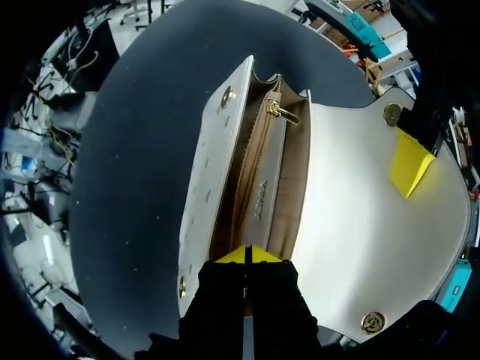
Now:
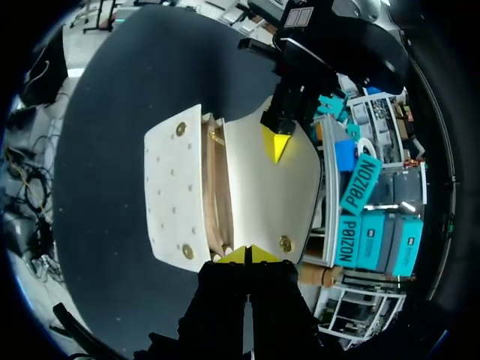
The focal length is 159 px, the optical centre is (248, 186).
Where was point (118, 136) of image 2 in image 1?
[158, 124]
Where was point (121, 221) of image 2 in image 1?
[149, 235]
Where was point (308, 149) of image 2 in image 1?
moved
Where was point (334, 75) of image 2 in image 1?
moved
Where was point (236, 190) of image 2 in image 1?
[331, 234]
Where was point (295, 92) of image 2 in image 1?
moved
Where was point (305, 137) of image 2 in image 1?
moved
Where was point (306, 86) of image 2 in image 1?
moved
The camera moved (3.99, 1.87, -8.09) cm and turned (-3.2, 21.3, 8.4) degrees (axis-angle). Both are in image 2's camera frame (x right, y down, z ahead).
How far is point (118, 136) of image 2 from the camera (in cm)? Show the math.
In image 1: (158, 124)
Lens distortion: too large to triangulate
Estimated depth ≈ 19.2 cm
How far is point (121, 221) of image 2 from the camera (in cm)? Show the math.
In image 1: (149, 235)
Lens distortion: too large to triangulate
Estimated depth ≈ 19.6 cm
